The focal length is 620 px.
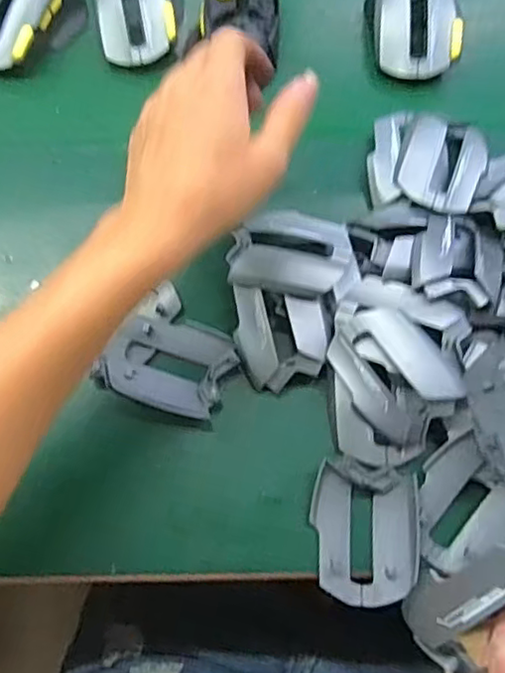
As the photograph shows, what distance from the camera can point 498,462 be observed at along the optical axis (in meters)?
0.374

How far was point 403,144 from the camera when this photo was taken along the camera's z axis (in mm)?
442

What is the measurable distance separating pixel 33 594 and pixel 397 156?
88.7 cm

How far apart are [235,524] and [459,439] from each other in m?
0.143

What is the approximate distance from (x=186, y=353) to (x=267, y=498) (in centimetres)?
10.5

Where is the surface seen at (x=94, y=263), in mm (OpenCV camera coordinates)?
(-77, -36, 291)

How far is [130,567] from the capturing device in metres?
0.378

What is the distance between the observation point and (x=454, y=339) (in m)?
0.391

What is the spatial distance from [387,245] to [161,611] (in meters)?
0.350

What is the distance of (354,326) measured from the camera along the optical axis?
392 mm

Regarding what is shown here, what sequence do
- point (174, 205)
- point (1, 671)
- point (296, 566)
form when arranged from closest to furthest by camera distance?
1. point (174, 205)
2. point (296, 566)
3. point (1, 671)

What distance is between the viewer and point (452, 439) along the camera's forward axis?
386mm

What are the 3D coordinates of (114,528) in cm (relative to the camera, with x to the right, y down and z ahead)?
(-8.7, 11.8, 38.4)

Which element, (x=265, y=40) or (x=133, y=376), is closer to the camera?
(x=133, y=376)

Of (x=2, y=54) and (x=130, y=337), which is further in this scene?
(x=2, y=54)

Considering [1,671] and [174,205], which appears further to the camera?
[1,671]

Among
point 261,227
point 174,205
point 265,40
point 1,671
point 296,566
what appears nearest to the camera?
point 174,205

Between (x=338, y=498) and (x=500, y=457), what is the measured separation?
0.095 meters

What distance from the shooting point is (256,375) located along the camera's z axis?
0.398 meters

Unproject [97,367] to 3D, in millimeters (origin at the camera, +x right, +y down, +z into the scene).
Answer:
(-101, 20, 392)

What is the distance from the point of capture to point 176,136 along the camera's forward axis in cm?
30.4

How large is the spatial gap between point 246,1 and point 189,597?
1.602 ft

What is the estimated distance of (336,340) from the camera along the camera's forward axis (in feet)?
1.300
